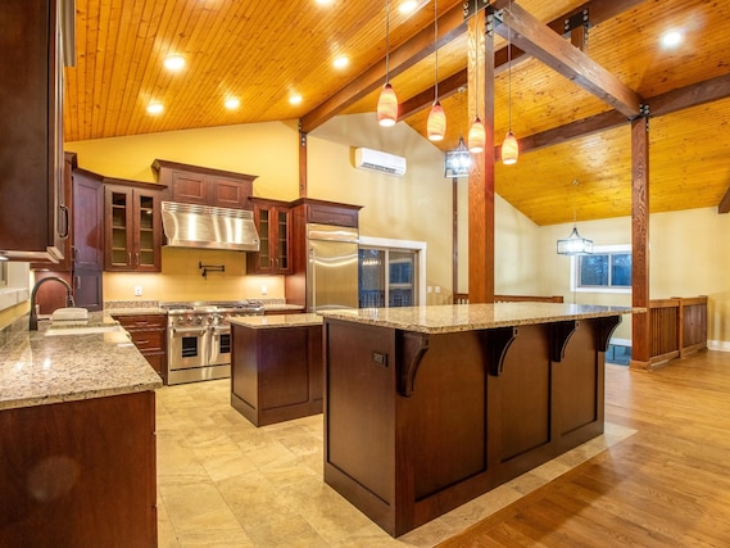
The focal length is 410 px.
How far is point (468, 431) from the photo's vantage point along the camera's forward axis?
2351 mm

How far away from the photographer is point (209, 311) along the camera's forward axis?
4964 millimetres

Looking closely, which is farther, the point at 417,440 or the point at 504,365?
the point at 504,365

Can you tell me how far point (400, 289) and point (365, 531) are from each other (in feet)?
19.7

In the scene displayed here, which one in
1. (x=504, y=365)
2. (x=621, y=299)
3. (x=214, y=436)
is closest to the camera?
(x=504, y=365)

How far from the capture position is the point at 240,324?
366 centimetres

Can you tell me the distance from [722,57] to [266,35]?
5259mm

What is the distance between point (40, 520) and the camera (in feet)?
3.59

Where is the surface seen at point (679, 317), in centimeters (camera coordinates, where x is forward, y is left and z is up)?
(660, -489, -68)

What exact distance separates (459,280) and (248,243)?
16.1 feet

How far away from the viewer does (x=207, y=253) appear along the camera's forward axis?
5.51m

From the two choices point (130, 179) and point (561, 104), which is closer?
point (130, 179)

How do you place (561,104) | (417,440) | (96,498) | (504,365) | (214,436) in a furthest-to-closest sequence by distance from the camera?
(561,104), (214,436), (504,365), (417,440), (96,498)

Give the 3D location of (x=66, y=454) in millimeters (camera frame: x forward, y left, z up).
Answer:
(1127, 843, -510)

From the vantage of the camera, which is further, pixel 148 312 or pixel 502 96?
pixel 502 96

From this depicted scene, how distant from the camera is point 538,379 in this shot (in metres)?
2.80

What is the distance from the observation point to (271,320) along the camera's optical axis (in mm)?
3686

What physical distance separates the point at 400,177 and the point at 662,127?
13.3ft

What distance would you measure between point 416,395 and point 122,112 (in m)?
4.15

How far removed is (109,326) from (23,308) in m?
1.00

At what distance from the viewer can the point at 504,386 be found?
2561mm

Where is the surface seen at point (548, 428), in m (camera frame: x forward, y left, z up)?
(2.90, -1.27, -1.07)

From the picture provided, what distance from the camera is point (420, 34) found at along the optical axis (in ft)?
14.7
